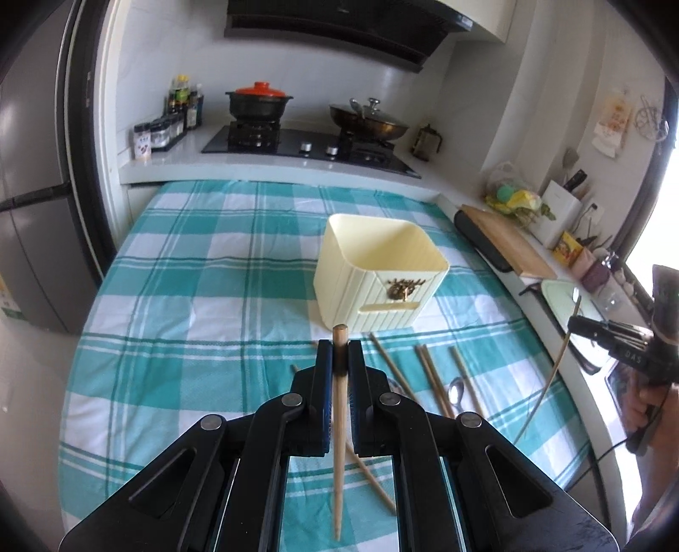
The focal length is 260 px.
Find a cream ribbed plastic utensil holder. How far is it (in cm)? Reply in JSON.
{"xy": [371, 259], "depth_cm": 43.5}
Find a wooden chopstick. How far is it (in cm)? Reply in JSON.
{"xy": [402, 380], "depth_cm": 33.5}
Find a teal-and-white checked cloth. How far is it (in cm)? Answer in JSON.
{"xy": [203, 313], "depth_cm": 34.1}
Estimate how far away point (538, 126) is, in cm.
69.4
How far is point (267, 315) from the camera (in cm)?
36.7
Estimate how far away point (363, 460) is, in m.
0.25
